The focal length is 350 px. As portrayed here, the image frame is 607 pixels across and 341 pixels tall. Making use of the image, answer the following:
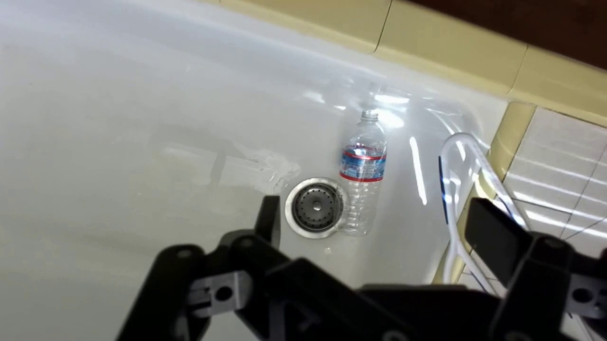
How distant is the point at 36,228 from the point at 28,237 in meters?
0.02

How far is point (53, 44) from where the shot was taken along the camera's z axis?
0.48 m

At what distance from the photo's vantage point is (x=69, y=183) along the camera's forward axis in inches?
21.34

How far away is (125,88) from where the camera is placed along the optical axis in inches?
20.10

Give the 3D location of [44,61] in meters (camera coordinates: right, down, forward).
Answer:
(-0.368, -0.156, 0.489)

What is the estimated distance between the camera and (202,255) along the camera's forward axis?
0.11m

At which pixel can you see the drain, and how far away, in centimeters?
(317, 204), 60.9 centimeters

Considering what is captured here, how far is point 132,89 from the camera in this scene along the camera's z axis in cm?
51.1

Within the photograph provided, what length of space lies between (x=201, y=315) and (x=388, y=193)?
1.611 feet

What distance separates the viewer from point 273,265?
98mm

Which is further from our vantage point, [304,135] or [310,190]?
[310,190]

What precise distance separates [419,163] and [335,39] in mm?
260

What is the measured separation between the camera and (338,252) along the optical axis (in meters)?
0.62

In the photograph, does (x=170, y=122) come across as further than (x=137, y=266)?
No

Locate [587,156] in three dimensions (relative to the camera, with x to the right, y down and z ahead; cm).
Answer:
(33.2, -1.9, 41.0)

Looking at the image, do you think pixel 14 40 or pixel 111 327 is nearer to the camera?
pixel 14 40

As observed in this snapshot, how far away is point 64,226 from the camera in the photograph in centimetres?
55.9

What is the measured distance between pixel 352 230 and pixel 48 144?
0.49 m

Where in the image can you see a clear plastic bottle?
(362, 163)
